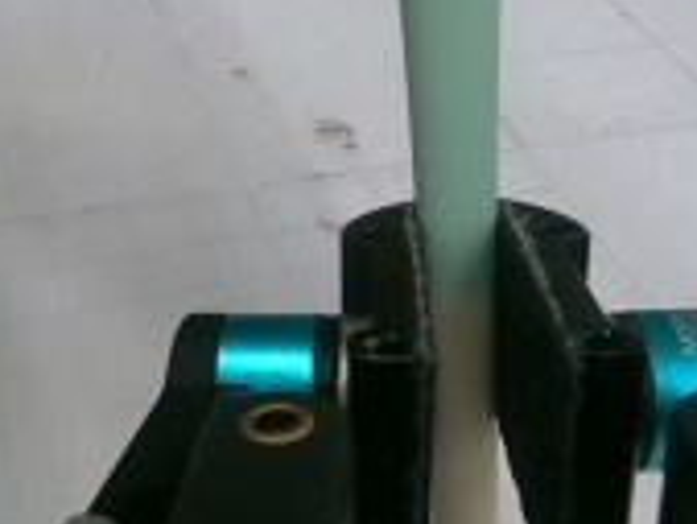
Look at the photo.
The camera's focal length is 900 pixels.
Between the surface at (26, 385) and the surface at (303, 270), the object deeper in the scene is the surface at (303, 270).
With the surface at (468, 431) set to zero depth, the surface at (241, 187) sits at 22 centimetres.
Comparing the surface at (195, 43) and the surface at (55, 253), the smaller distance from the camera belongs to the surface at (55, 253).
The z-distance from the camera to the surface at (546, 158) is 38 centimetres.
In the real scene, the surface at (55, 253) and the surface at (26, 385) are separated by 5 centimetres, point to point.
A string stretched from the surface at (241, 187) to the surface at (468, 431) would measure 24 centimetres.
